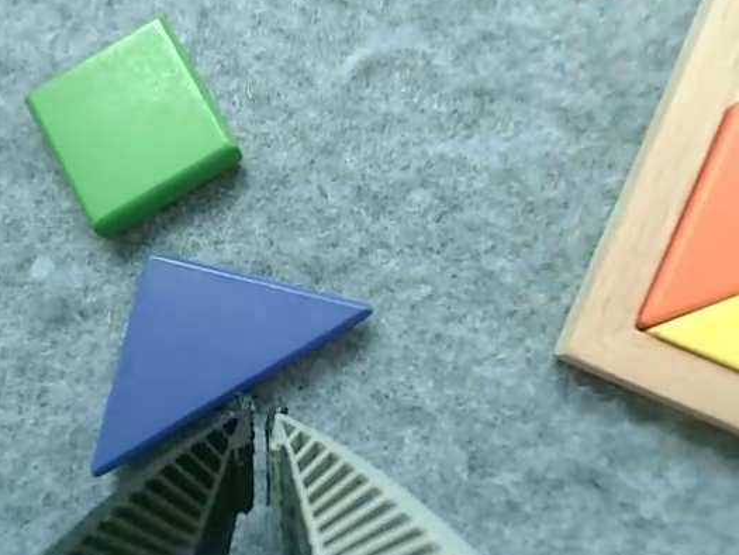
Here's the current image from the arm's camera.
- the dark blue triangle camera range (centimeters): 12.7
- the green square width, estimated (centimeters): 3.5
